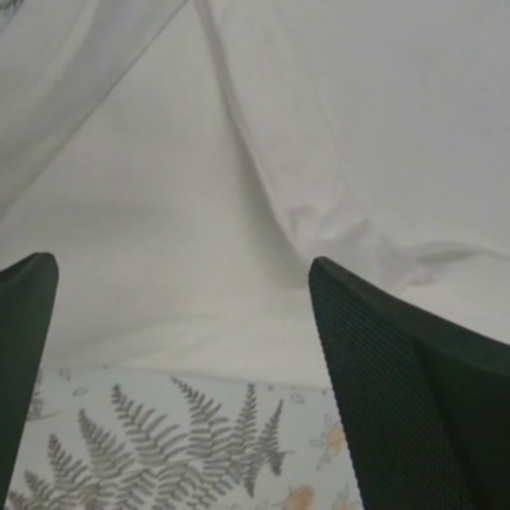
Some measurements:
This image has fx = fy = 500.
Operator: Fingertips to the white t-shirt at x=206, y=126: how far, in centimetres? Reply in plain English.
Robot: The separation between the fingertips and the white t-shirt at x=206, y=126 measures 9.9 centimetres.
